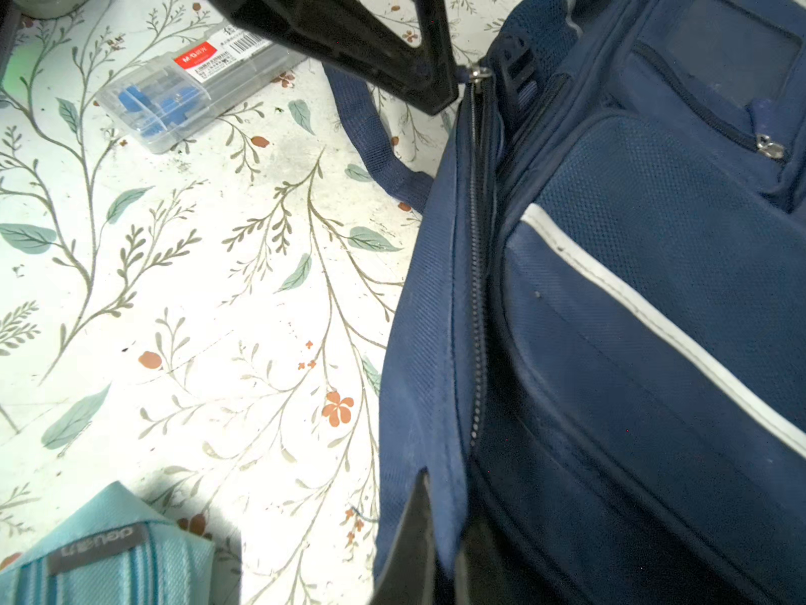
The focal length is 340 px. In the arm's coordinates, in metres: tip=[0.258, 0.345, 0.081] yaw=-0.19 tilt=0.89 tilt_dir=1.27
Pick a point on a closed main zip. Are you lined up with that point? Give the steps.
Closed main zip: pixel (477, 293)
Where the gripper would land, going straight down: (443, 488)
Offset right in the picture ≈ 0.007 m
Offset up in the picture ≈ 0.046 m
Picture right, in the arm's axes = (cos(yaw), sin(yaw)) = (cos(-0.19), sin(-0.19)) = (0.982, -0.189)
Picture up, in the arm's axes = (-sin(yaw), cos(yaw)) = (0.189, 0.982)
Move = offset right · picture right + offset up · picture up = 0.007 · (0.982, -0.189) + 0.046 · (0.189, 0.982) = (0.016, 0.044) m
New position = tip + move = (0.258, 0.345) + (0.016, 0.044) = (0.274, 0.389) m
Length of the move = √(0.016² + 0.044²) = 0.047 m
Lined up (within 0.02 m)? 0.047 ≥ 0.02, so no
